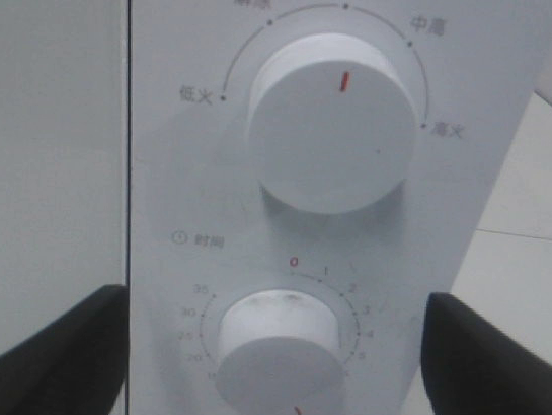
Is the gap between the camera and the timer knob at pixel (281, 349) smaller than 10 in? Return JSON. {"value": true}
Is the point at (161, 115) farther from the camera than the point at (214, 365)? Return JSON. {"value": false}
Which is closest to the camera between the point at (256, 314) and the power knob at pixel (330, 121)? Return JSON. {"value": "power knob at pixel (330, 121)"}
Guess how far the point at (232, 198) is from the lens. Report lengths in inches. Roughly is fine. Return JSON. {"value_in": 5}
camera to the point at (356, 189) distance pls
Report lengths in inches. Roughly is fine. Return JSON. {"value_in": 4}
